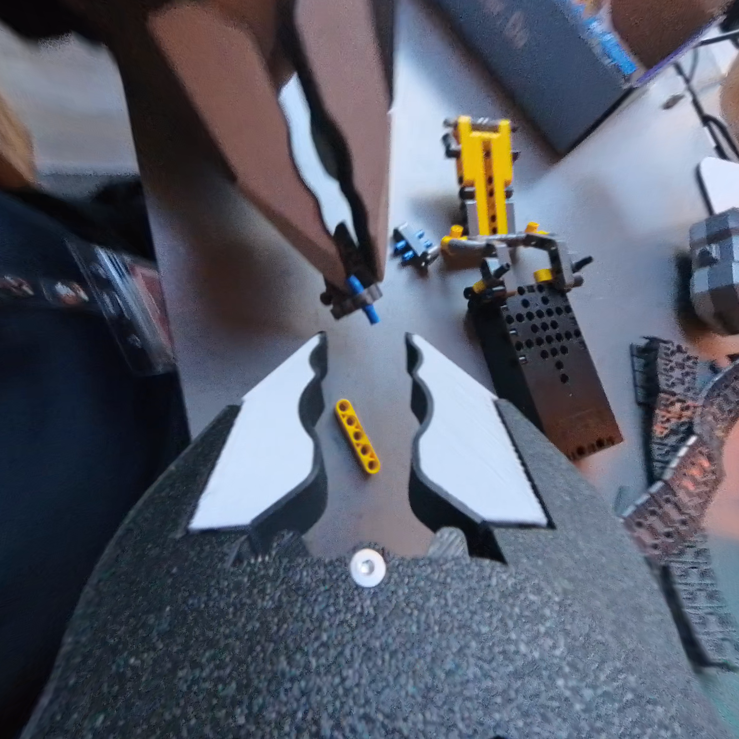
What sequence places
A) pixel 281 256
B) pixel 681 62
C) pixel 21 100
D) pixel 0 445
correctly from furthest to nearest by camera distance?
pixel 21 100 → pixel 681 62 → pixel 281 256 → pixel 0 445

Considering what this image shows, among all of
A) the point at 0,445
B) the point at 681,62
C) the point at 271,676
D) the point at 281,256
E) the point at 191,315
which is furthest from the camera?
the point at 681,62

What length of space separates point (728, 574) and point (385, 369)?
0.915 feet

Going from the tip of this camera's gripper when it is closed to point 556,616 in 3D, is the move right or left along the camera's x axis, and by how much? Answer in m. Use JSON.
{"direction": "right", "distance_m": 0.028}

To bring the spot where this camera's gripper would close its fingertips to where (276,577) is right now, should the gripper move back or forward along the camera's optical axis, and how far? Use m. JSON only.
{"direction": "back", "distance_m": 0.103}

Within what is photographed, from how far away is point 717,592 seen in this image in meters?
0.193

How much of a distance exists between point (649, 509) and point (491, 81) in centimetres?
34.7

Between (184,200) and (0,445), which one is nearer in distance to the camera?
(0,445)

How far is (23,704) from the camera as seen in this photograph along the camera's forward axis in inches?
4.83

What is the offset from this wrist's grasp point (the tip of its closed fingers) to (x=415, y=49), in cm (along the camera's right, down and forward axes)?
(3.7, -23.9, 9.2)

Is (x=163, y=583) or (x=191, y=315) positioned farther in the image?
(x=191, y=315)

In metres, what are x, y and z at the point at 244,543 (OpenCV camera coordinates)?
(-0.024, 0.033, 0.059)

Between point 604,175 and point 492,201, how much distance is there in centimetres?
16.6

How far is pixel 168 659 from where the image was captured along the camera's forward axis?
42 millimetres

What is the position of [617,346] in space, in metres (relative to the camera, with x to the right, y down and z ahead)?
(0.190, -0.017, 0.237)

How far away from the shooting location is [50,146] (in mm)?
785

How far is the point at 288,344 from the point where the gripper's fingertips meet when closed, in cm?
4.3

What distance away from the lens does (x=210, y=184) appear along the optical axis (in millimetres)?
170

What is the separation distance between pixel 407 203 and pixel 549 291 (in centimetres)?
10.8

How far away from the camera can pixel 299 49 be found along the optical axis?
9.9cm

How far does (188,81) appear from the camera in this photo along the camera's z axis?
0.093m

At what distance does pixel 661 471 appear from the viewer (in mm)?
208

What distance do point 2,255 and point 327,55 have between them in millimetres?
148

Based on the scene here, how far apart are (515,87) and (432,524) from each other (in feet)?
1.142

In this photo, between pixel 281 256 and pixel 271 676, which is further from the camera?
pixel 281 256

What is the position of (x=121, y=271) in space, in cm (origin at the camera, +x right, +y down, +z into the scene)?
(-12.3, -4.9, 15.4)

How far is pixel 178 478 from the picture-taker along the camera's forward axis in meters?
0.071
